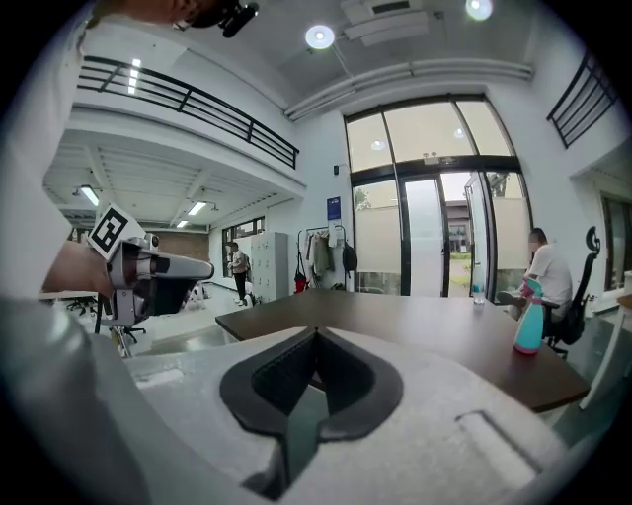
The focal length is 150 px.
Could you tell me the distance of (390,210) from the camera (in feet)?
8.432

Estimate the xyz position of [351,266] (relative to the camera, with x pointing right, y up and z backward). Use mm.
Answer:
(517, -195, -2351)

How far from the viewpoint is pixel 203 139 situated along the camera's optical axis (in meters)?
1.350

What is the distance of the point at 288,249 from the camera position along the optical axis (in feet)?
11.264

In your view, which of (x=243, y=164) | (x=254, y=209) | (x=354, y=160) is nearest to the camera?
(x=243, y=164)

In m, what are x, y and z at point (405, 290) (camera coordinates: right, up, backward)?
(1.561, -0.647, -2.442)

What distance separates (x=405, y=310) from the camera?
631mm

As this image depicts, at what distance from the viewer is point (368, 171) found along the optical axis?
2663 mm

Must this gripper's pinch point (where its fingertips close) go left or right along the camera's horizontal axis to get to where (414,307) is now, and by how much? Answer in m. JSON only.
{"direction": "right", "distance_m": 0.483}

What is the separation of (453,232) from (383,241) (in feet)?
4.316

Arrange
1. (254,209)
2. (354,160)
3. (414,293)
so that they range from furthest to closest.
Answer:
(254,209) > (354,160) > (414,293)

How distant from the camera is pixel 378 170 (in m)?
2.562

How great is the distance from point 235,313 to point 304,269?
2383mm

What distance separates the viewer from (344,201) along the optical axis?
273.5 centimetres

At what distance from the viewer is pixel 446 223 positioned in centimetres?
204.0

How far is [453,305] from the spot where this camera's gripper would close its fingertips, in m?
0.874

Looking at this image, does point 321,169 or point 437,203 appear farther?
point 321,169

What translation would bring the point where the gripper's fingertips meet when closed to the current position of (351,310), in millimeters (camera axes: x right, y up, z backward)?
(164, -218, -588)

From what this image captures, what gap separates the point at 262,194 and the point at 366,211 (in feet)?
8.336

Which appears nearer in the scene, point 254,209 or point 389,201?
point 389,201

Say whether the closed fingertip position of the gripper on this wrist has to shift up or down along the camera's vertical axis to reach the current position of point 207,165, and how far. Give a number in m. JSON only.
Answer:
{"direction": "up", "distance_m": 1.277}

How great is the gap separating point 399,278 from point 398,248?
0.559 meters

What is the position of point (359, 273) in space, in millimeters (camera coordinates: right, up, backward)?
(823, -382, -2913)

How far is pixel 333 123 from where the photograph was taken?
280.2 cm

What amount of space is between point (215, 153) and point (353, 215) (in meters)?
2.518

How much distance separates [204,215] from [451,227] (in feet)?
22.172

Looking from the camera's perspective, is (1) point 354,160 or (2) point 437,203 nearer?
(2) point 437,203
